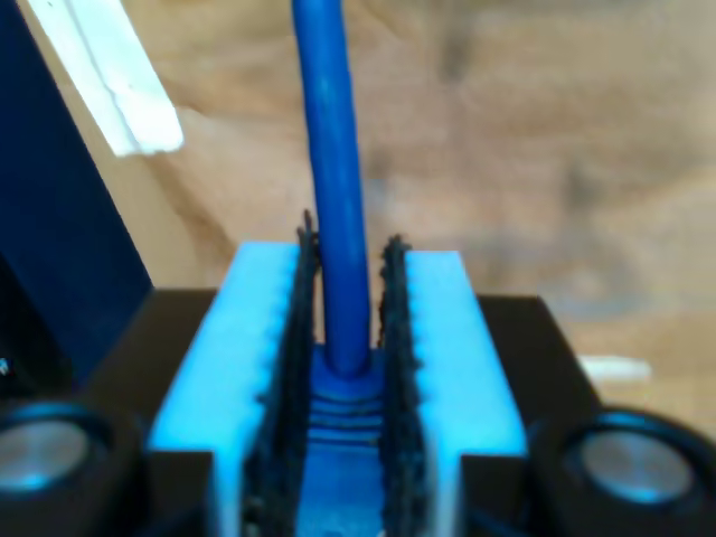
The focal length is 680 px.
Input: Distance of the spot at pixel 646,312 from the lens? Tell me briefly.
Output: It's 39.9 cm away.
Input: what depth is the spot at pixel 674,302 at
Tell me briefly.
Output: I'd say 39.3 cm.
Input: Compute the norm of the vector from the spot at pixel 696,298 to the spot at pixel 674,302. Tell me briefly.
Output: My estimate is 1.2 cm.
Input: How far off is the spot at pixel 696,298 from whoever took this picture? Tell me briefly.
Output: The camera is 39.0 cm from the spot at pixel 696,298.
